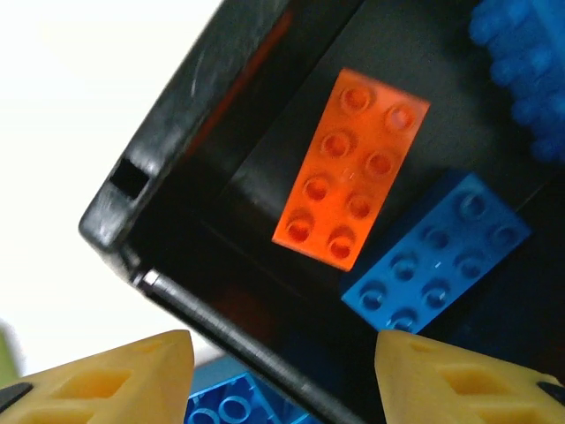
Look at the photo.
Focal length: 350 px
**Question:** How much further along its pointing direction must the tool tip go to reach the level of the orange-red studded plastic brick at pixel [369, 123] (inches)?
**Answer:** 2 inches

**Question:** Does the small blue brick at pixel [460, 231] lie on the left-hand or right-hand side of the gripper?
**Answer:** Right

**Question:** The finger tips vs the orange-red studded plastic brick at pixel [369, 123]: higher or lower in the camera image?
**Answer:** Lower

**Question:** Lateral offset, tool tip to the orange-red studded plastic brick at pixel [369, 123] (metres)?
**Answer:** 0.03 metres right

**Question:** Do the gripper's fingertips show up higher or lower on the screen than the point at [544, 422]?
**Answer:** Higher

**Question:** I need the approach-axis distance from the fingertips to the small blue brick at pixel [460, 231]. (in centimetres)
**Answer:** 4 centimetres

